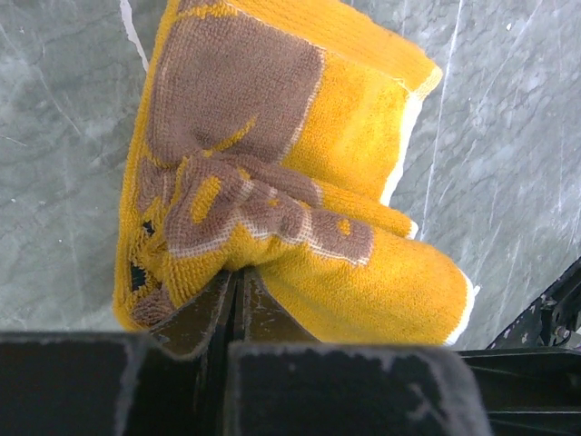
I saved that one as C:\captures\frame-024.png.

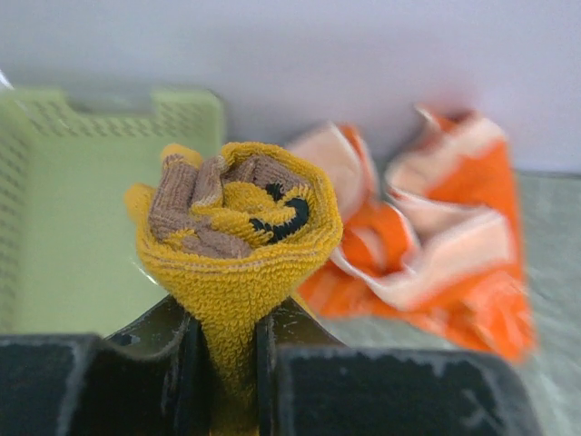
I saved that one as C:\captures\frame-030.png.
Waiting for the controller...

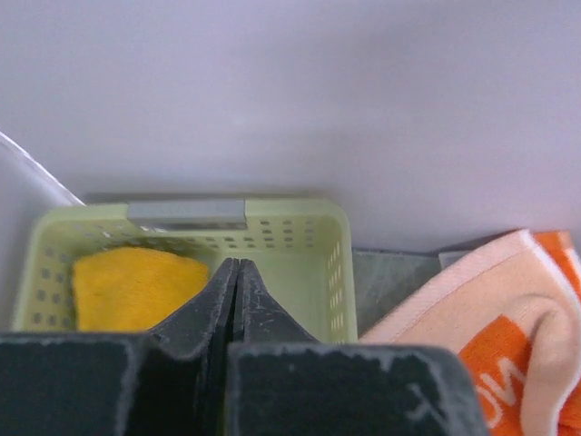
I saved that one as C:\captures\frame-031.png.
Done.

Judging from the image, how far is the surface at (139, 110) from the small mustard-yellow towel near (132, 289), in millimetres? Roughly 133 mm.
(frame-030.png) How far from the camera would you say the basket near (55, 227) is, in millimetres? Roughly 380 mm.
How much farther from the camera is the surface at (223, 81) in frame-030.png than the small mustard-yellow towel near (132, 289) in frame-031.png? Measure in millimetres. 99 mm.
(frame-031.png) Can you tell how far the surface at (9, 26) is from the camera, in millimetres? Roughly 151 mm.
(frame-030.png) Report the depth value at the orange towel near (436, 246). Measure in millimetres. Roughly 402 mm.
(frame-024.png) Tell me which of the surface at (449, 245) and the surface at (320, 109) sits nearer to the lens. The surface at (320, 109).
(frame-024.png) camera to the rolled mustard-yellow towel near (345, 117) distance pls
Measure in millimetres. Roughly 157 mm.
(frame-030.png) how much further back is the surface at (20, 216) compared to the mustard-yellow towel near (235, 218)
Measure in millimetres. Roughly 272 mm.
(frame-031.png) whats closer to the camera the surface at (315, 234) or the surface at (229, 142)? The surface at (229, 142).
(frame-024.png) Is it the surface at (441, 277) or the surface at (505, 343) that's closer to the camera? The surface at (441, 277).
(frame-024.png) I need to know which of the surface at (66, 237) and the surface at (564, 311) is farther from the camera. The surface at (564, 311).
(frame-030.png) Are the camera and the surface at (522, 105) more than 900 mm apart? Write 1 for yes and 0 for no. 0
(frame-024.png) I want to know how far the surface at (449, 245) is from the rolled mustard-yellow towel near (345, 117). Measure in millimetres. Roughly 151 mm.
